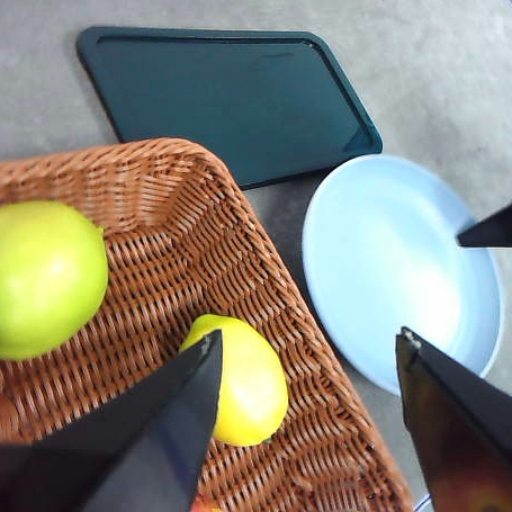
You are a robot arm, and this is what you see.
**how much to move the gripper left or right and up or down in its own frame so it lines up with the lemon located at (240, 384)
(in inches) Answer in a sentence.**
The alignment correction needed for the lemon located at (240, 384) in the gripper's own frame is 1.5 inches left and 3.9 inches down.

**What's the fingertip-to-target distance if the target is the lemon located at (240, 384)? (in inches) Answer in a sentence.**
The lemon located at (240, 384) sits 6.3 inches from the gripper's fingertips.

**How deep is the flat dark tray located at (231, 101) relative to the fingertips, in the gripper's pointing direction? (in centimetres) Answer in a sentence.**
The forward offset of the flat dark tray located at (231, 101) from the gripper's fingertips along the tool axis is 36.6 centimetres.

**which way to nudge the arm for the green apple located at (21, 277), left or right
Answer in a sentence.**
Compared with the jaws, the green apple located at (21, 277) is off to the left.

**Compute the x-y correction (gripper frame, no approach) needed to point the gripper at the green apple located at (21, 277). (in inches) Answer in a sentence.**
The alignment correction needed for the green apple located at (21, 277) in the gripper's own frame is 5.2 inches left and 1.0 inches down.

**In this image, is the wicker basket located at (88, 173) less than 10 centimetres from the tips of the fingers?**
No

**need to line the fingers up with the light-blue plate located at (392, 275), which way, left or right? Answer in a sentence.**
To reach the light-blue plate located at (392, 275), the hand has to go right.

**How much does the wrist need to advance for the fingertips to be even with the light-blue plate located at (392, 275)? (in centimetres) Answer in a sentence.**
Projected onto the approach axis, the distance from the fingertips to the light-blue plate located at (392, 275) comes to 31.8 centimetres.

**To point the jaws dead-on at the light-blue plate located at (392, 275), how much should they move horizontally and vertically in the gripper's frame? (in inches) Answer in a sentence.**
The sideways and vertical offset from the gripper's axis to the light-blue plate located at (392, 275) is 3.0 inches right and 4.8 inches down.

